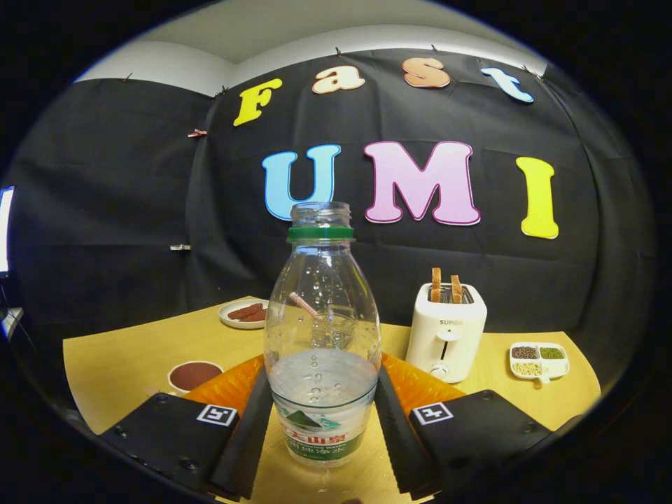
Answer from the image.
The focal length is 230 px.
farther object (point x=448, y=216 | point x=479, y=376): point x=448, y=216
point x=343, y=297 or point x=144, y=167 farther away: point x=144, y=167
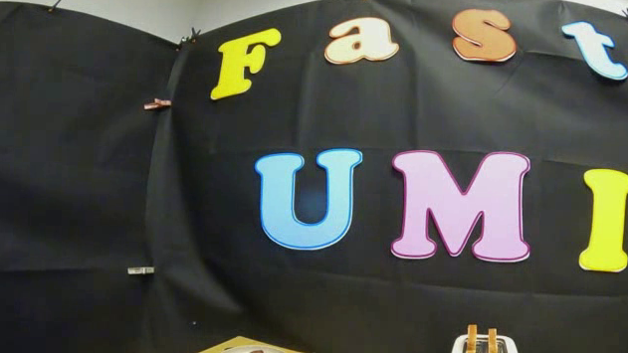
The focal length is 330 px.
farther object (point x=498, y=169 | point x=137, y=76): point x=137, y=76
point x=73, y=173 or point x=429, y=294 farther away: point x=73, y=173
